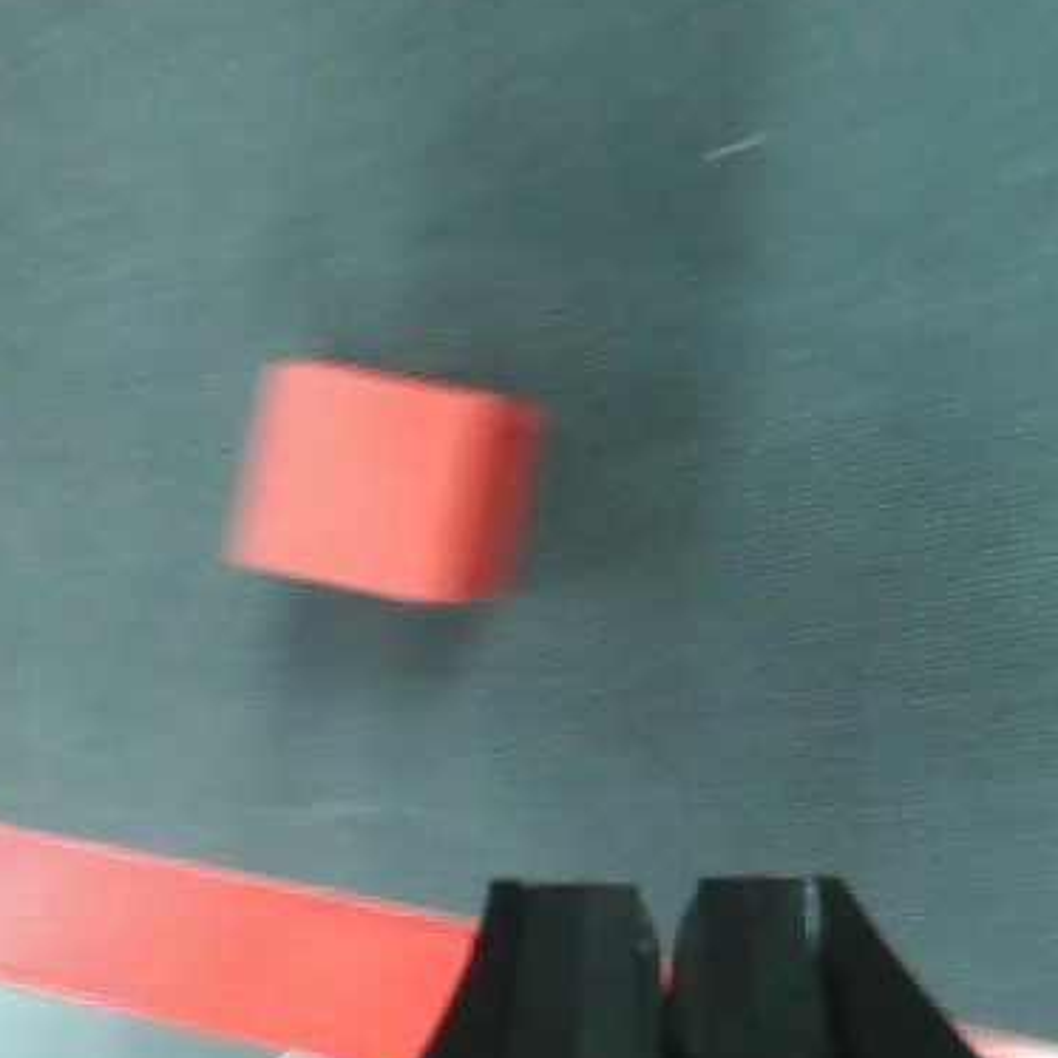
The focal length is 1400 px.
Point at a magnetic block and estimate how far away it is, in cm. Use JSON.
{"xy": [384, 486], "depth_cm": 22.8}
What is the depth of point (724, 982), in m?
0.101
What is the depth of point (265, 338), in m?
0.262
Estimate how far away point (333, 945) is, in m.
0.260
